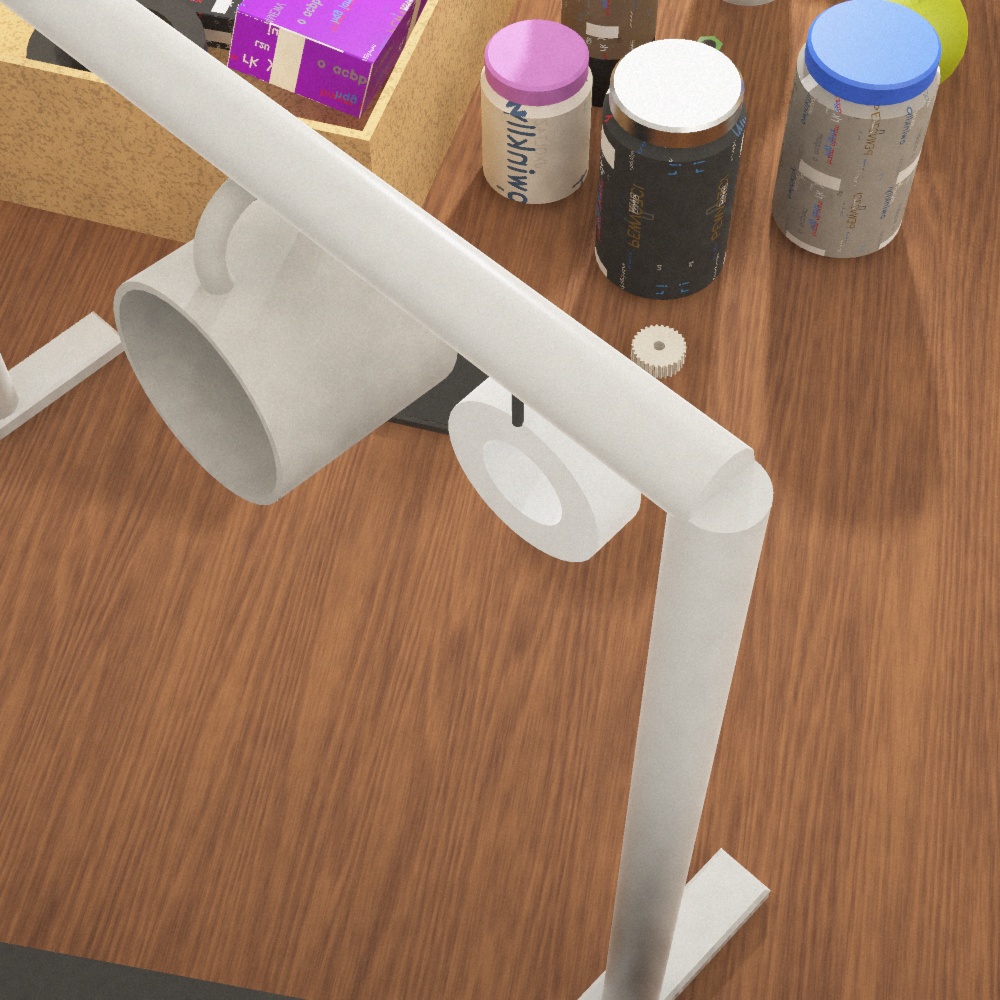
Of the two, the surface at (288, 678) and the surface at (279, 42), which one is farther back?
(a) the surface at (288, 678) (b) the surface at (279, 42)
b
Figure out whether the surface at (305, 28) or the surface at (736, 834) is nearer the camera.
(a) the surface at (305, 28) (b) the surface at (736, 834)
b
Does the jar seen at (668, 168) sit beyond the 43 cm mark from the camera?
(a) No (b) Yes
b
